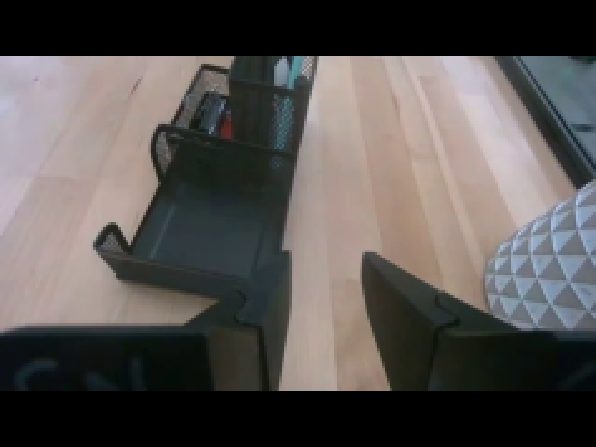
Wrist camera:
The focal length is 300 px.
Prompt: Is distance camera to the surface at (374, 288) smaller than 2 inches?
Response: No

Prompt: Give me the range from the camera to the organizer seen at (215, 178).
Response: Approximately 10.0 inches

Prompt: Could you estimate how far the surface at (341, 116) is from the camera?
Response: Approximately 13.0 inches

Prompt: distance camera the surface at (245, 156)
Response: Approximately 9.0 inches

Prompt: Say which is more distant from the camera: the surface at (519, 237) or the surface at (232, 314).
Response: The surface at (519, 237)

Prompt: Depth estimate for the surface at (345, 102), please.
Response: Approximately 13.6 inches

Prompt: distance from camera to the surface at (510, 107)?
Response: Approximately 15.6 inches

